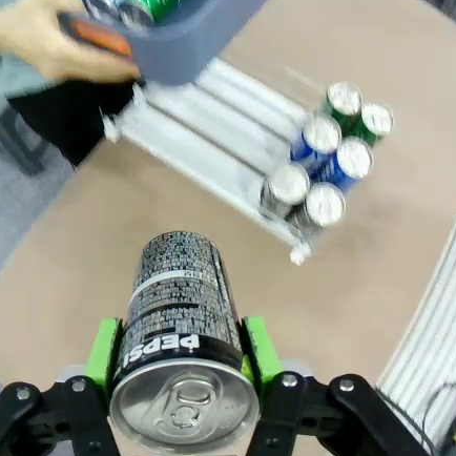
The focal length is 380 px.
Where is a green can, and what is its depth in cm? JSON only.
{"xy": [343, 102], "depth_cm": 46.7}
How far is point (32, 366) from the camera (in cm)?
52.8
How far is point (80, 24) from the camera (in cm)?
33.8
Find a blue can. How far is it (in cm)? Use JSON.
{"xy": [319, 139], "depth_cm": 45.3}
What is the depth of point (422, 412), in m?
0.600
